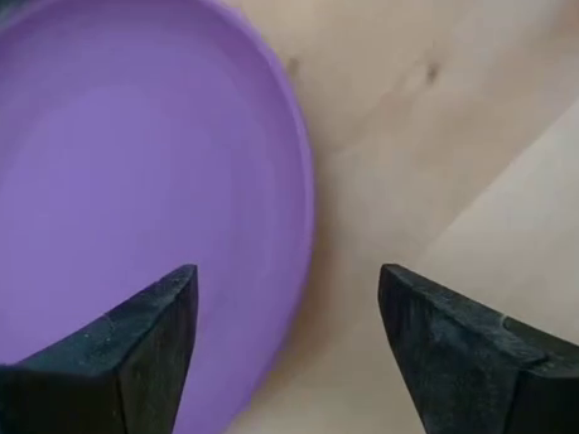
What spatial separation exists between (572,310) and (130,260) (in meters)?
0.15

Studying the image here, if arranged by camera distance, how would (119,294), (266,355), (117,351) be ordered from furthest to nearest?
(119,294) → (266,355) → (117,351)

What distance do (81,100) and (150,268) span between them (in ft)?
0.28

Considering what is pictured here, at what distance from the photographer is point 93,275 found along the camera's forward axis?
0.539 feet

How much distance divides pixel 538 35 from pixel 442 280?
0.09 metres

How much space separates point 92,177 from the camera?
0.17 meters

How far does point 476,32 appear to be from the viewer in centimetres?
15.0

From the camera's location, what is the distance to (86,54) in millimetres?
174

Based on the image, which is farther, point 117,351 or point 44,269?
point 44,269

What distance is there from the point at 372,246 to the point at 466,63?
72 millimetres

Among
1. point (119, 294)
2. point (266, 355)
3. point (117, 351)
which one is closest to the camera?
point (117, 351)

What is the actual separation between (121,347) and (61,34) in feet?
0.55

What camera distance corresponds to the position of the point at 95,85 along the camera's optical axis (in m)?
0.17

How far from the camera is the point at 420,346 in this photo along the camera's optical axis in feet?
0.29

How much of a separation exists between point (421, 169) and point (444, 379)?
0.268ft

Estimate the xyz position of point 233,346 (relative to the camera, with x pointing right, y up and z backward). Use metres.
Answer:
(-0.019, -0.045, -0.139)

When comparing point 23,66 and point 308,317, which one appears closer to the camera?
point 308,317

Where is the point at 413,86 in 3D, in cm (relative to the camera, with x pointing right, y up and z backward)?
(4.4, 4.7, -15.1)

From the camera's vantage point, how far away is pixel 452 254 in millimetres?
138

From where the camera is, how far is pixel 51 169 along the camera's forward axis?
176 mm

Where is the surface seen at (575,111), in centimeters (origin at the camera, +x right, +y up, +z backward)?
(9.1, 3.4, -13.8)

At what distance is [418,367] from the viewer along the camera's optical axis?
0.09m

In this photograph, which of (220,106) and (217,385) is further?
(220,106)
